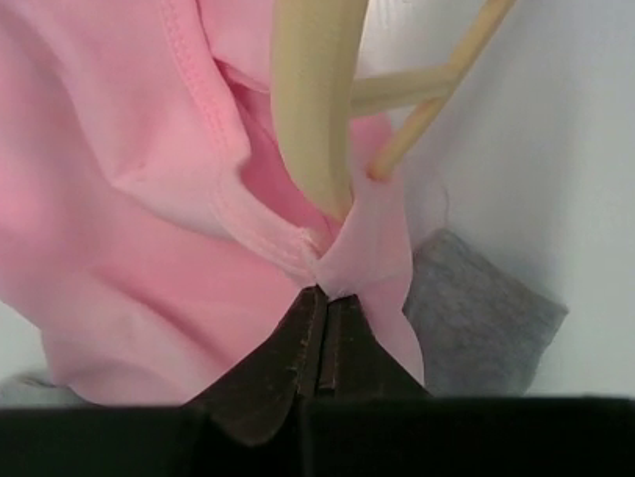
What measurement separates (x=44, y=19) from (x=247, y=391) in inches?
7.36

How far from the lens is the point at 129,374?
270 millimetres

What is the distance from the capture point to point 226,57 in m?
0.218

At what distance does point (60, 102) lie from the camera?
265 millimetres

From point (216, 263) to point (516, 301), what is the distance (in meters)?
0.129

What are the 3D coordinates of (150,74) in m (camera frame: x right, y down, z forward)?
(-0.060, -0.059, 0.224)

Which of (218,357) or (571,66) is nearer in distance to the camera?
(571,66)

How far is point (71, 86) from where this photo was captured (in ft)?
0.768

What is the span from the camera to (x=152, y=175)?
23.4cm

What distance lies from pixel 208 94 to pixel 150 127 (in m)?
0.028

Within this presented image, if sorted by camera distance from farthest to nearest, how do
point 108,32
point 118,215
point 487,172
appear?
point 118,215 → point 487,172 → point 108,32

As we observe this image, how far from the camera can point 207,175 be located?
0.721 ft

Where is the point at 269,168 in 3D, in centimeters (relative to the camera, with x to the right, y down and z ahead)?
(-1.6, -2.4, 20.9)

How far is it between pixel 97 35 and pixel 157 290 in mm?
106

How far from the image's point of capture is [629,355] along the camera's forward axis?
267mm

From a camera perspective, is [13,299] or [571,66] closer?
[571,66]

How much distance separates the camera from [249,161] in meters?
0.210

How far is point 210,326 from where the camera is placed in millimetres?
264

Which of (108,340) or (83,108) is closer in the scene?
(83,108)

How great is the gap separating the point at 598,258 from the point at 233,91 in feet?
0.543

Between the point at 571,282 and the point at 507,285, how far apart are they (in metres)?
0.030

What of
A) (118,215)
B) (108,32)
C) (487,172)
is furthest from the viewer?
(118,215)

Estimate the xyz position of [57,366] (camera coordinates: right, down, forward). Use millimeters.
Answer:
(-112, 56, 273)
